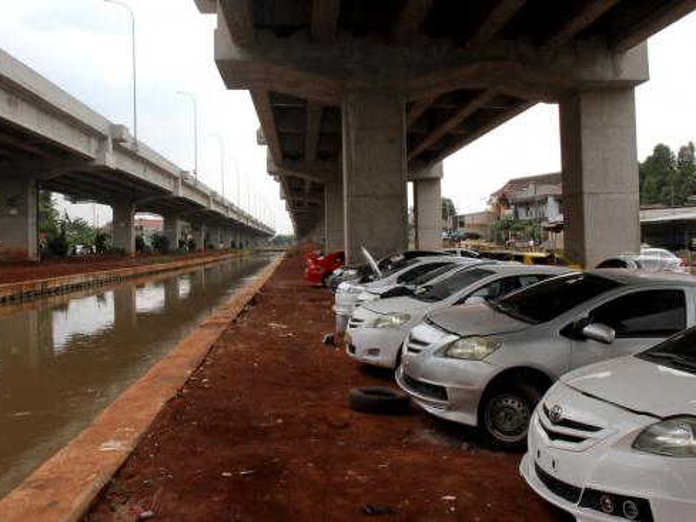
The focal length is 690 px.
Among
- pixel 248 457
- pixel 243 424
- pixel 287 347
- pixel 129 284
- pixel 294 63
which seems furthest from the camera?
pixel 129 284

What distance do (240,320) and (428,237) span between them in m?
34.7

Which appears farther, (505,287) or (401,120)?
(401,120)

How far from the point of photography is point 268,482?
489 cm

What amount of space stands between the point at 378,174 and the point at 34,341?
10585 millimetres

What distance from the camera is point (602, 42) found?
787 inches

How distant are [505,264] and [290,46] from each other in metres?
12.2

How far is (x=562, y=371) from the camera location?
573 cm

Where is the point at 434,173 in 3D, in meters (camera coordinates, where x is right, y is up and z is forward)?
(6.08, 6.19, 48.74)

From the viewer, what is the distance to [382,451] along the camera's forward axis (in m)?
5.71

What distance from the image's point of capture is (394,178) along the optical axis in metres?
20.6

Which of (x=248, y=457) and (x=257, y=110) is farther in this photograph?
(x=257, y=110)

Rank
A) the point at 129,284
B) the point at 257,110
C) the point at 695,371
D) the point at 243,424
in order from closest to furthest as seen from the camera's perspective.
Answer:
1. the point at 695,371
2. the point at 243,424
3. the point at 257,110
4. the point at 129,284

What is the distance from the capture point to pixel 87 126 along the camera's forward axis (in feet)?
124

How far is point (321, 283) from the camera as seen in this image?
2591 cm

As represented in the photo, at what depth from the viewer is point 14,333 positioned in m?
15.9

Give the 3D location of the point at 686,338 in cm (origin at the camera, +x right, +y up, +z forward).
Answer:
(227, -52, 463)

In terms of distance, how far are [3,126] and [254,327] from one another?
23.4 m

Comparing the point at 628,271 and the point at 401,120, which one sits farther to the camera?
the point at 401,120

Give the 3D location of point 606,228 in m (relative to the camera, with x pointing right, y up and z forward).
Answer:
(7.54, 0.93, 20.09)

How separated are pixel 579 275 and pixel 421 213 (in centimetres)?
4268

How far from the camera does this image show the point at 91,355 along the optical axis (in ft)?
40.1

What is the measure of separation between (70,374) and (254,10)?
37.8ft
